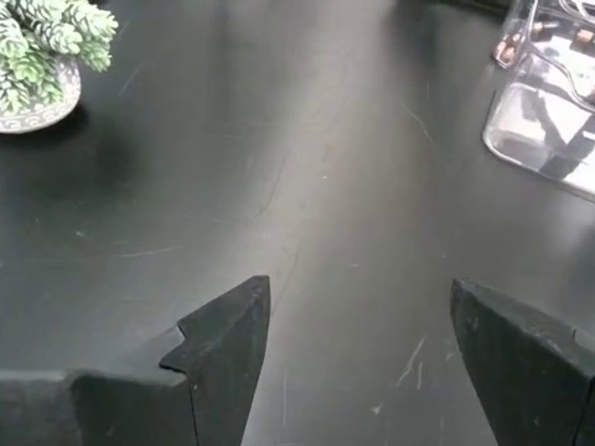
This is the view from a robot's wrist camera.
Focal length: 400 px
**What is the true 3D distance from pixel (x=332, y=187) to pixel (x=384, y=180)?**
~5.1 centimetres

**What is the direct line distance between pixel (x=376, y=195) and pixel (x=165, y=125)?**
~20.8 centimetres

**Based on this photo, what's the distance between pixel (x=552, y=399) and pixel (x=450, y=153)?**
~36.9 centimetres

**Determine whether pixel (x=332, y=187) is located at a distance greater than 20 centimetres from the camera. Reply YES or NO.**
YES

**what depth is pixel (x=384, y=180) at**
~36.6 centimetres

